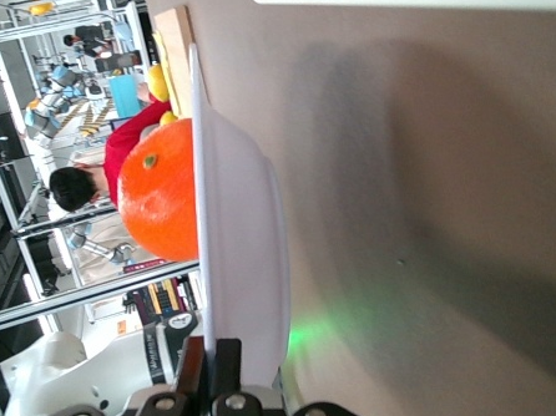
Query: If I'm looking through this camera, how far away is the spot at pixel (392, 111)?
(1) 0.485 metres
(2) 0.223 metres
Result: 2
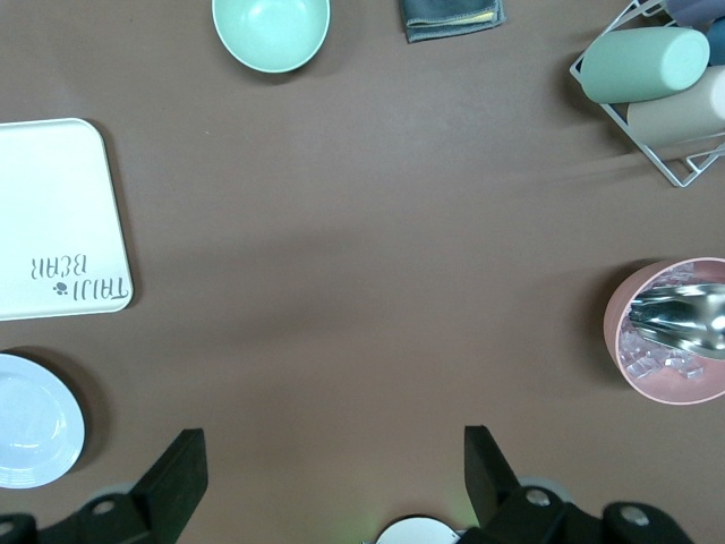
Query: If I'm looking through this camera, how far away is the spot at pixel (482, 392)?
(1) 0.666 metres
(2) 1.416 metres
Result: 1
